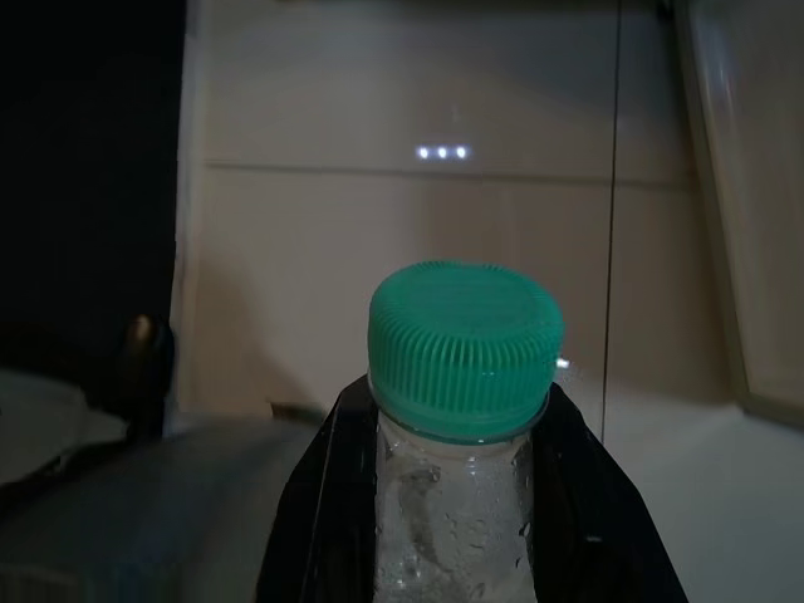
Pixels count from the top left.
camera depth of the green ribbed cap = 66 mm
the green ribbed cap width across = 27 mm
